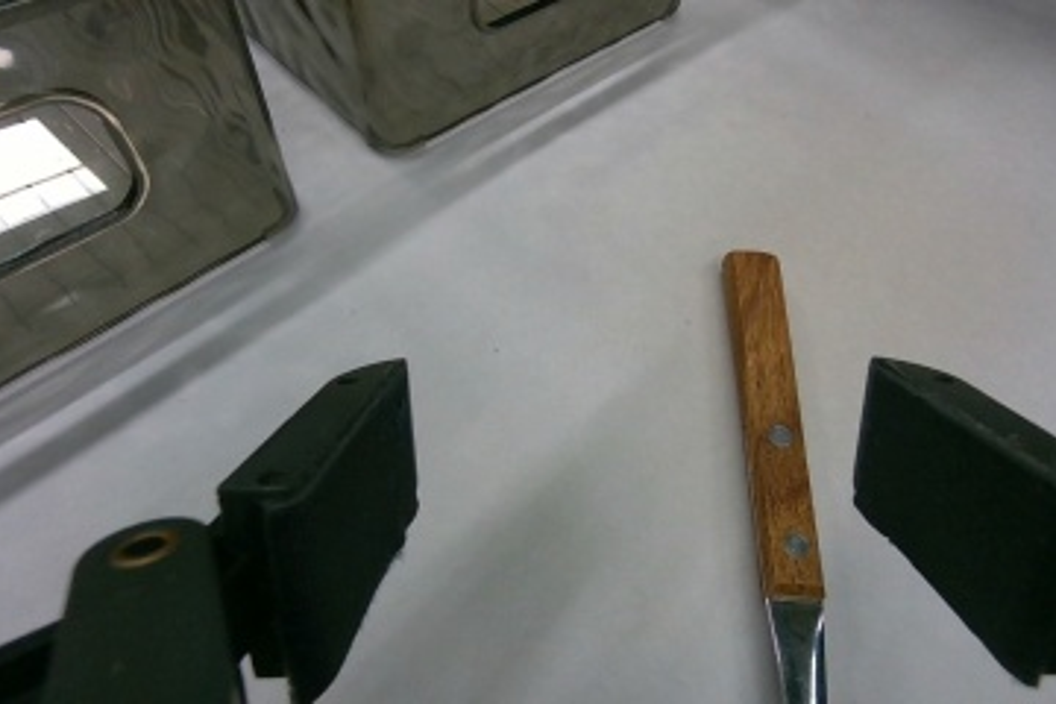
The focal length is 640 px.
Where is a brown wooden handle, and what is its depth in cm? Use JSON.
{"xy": [787, 544], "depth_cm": 14.1}
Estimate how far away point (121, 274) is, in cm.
14.5
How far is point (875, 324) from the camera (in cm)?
19.2
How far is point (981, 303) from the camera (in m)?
0.20
